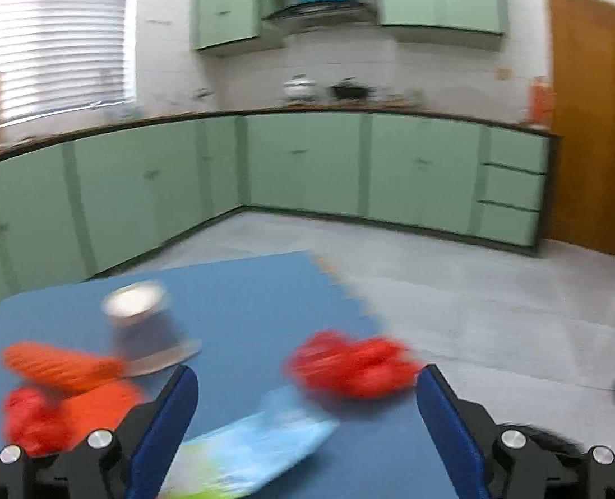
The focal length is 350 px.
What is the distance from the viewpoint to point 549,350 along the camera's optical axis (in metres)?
1.018

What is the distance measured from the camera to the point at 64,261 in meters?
1.326

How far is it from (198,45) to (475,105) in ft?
7.232

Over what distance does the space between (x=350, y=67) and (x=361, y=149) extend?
34.53 inches

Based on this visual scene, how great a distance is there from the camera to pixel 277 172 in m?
2.394

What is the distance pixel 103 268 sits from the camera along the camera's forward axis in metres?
1.536

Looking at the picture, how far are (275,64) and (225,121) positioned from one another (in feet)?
2.831

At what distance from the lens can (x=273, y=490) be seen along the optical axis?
0.561 feet

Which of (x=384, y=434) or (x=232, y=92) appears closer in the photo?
(x=384, y=434)

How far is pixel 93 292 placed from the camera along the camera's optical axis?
1.352 feet

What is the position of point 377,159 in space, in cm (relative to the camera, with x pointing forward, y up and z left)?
(206.2, 56.0, -42.9)

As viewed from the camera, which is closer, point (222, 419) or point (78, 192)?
point (222, 419)

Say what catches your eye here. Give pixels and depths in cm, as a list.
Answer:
- paper cup (146, 329): 26.1 cm
- orange wrapper (65, 365): 21.6 cm
- crumpled red plastic bag (351, 368): 22.7 cm

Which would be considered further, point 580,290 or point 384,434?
point 580,290

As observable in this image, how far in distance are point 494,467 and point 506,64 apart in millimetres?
2704

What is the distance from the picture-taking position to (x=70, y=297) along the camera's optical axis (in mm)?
401

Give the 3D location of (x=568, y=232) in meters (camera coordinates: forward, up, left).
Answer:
(2.087, 0.190, -1.980)

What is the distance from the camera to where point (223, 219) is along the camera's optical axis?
249.9cm
